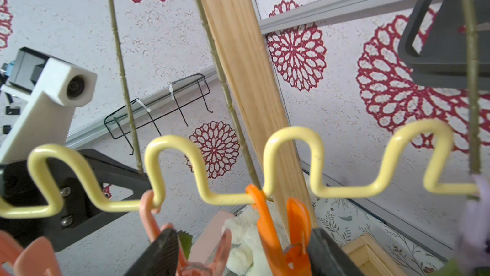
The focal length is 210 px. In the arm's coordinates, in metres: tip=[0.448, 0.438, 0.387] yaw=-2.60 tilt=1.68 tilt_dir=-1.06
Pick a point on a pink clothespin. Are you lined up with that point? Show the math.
Pink clothespin: pixel (202, 273)
Where the gripper would land, going straight down: (244, 241)
Offset right in the picture ≈ -0.027 m
Offset up in the picture ≈ 0.002 m
Picture right, in the arm's axes = (cos(yaw), sin(yaw)) = (cos(-2.60), sin(-2.60)) = (-0.857, -0.516)
Picture up, in the arm's axes = (-sin(yaw), cos(yaw)) = (0.516, -0.857)
Move = offset right × picture right + offset up × picture up = -0.027 × (-0.857, -0.516) + 0.002 × (0.516, -0.857) = (0.024, 0.012) m
Goal = tip + move = (0.448, 0.438) + (0.024, 0.012) = (0.472, 0.450) m
Length of the move = √(0.024² + 0.012²) = 0.027 m
Lined up (within 0.02 m)? 0.027 ≥ 0.02, so no
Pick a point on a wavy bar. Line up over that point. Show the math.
Wavy bar: pixel (169, 146)
Where the gripper would land, going straight down: (244, 241)
Offset right in the picture ≈ -0.011 m
Offset up in the picture ≈ -0.001 m
Picture right, in the arm's axes = (cos(yaw), sin(yaw)) = (cos(-2.60), sin(-2.60)) = (-0.857, -0.516)
Picture up, in the arm's axes = (-sin(yaw), cos(yaw)) = (0.516, -0.857)
Move = offset right × picture right + offset up × picture up = -0.011 × (-0.857, -0.516) + (-0.001) × (0.516, -0.857) = (0.009, 0.007) m
Goal = tip + move = (0.448, 0.438) + (0.009, 0.007) = (0.457, 0.445) m
Length of the move = √(0.009² + 0.007²) = 0.011 m
Lined up already (within 0.02 m)? 0.011 < 0.02, so yes
